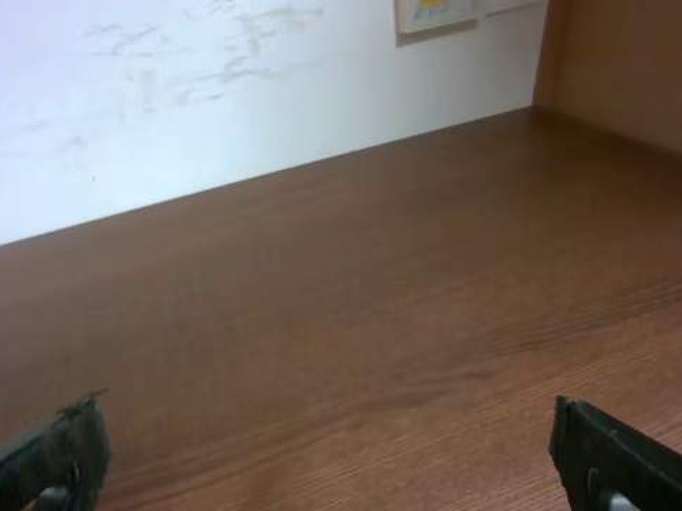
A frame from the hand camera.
The white wall at column 168, row 98: less than 90cm from camera? Format: JSON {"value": true}
If I'm looking through this camera, how far away is the tan panel at column 679, row 71, in cm? Format: JSON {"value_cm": 52}
how far the tan panel at column 679, row 71 from the white wall at column 168, row 98
In cm, please. Format: JSON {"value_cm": 59}
I want to know how far the spot at pixel column 328, row 51 is from the camera. In cm, please. Format: JSON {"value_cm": 57}
What distance is the spot at pixel column 30, row 163 from the camera at, in cm? Format: JSON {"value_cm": 52}
Depth-wise, the spot at pixel column 232, row 111 or the spot at pixel column 627, row 488: which comes first? Format: JSON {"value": "spot at pixel column 627, row 488"}
How far do you reckon the spot at pixel column 627, row 488 is from the spot at pixel column 30, row 163, in cm? Format: JSON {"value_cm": 61}
Distance from the spot at pixel column 120, row 206 to the spot at pixel column 328, row 51, in cm? Format: JSON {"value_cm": 33}
